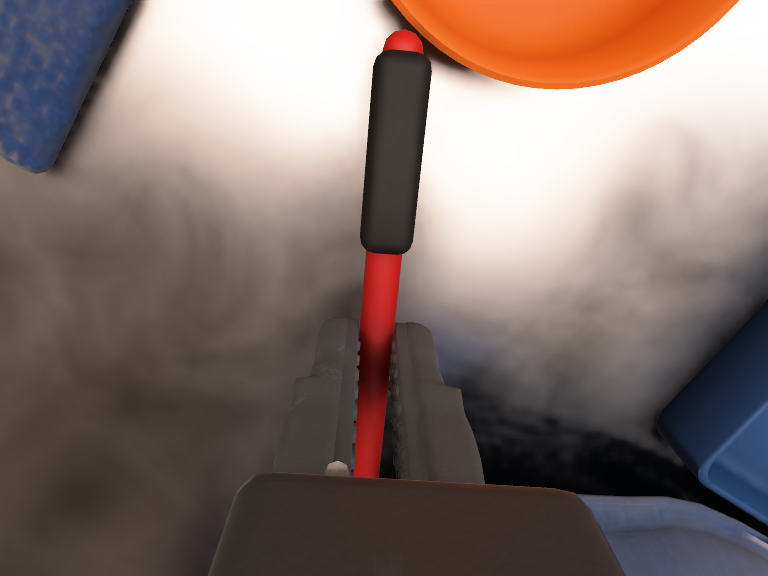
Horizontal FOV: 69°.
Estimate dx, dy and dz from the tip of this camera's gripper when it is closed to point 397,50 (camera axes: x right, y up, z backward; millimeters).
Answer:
(6, 73, 38)

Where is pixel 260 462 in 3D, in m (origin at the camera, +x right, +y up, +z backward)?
(-0.052, -0.073, -0.232)

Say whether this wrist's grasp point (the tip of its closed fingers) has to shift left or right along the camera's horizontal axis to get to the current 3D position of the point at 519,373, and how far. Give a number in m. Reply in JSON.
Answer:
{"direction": "right", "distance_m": 0.057}

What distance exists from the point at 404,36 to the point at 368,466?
0.398ft

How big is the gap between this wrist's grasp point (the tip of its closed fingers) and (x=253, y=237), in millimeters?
65

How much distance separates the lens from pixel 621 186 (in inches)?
7.74

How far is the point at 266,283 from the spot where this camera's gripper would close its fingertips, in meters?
0.059

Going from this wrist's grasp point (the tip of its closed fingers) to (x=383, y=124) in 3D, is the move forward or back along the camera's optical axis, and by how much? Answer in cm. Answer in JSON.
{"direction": "back", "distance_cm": 3.5}

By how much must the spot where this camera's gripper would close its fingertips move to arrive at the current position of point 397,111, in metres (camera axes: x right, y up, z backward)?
(0.006, 0.059, 0.036)

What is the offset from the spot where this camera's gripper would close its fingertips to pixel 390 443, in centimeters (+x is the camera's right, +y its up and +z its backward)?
(0.6, -4.7, -6.3)

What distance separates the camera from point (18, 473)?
9.09 inches

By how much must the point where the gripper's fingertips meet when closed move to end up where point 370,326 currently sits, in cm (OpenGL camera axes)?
(-0.1, 0.7, 1.3)

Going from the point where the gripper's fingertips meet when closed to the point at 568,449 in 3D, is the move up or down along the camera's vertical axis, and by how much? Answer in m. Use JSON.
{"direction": "down", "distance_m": 0.051}

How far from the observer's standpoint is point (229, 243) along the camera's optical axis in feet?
0.657

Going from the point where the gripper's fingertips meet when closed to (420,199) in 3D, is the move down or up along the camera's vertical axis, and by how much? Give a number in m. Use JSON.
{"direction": "up", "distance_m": 0.049}

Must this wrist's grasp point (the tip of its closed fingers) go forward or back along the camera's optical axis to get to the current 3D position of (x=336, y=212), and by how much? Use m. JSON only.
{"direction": "forward", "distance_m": 0.030}

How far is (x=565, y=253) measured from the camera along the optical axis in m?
0.204

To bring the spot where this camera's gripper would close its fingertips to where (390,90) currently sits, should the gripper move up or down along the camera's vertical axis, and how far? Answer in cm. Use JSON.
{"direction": "up", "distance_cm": 6.4}

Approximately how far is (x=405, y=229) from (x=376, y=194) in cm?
1.2
